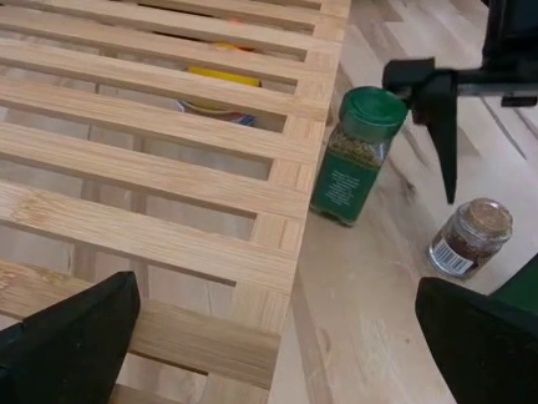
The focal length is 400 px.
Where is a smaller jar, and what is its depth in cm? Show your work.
Pixel: (473, 235)
Opposite edges: (442, 271), (500, 204)
Size in the image = sqrt((500 - 442)^2 + (271 - 204)^2) = 89 px
Actual size: about 6.5 cm
Distance from the camera = focal length * actual size / size in the image = 400 * 6.5 / 89 = 29.2 cm
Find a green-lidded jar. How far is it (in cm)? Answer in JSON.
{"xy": [374, 111], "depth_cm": 27.2}
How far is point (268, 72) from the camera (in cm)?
18.0
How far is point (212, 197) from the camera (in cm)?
13.4
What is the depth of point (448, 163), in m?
0.279
